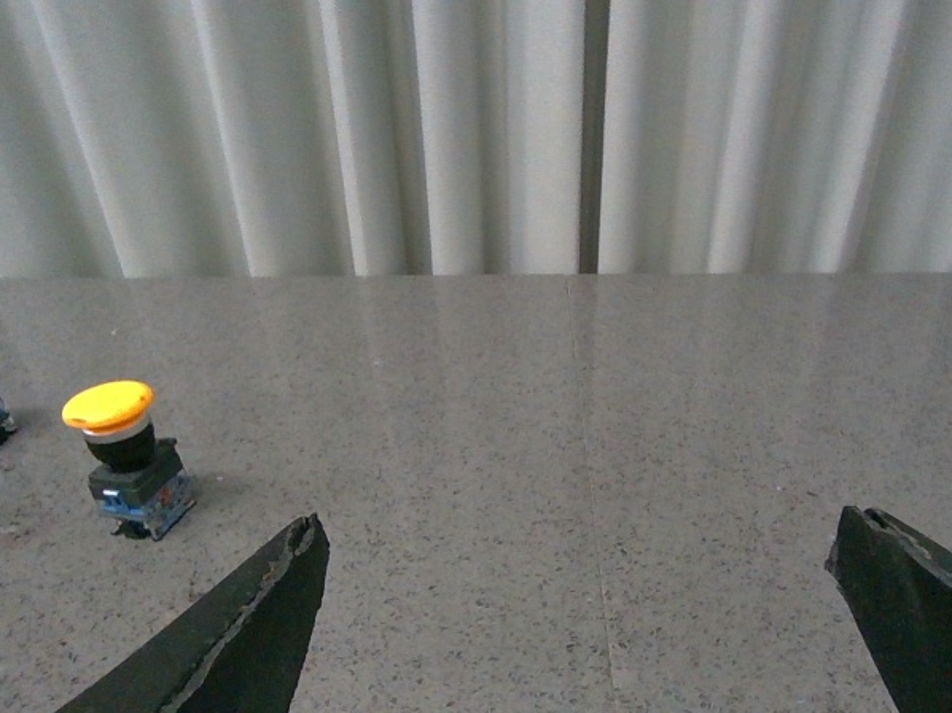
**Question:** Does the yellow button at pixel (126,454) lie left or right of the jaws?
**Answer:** Left.

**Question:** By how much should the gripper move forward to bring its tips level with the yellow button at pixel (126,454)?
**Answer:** 0.174 m.

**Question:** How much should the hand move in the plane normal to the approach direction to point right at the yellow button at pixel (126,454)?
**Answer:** Left: 0.196 m and down: 0.112 m.

